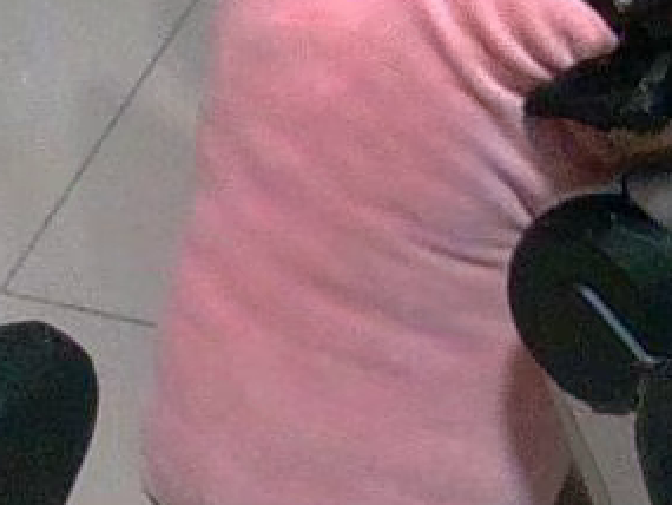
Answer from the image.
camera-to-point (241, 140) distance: 50.3 centimeters.
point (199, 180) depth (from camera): 54.2 centimeters.
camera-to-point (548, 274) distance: 38.1 centimeters.
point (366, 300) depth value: 47.3 centimeters.
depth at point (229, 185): 51.2 centimeters.
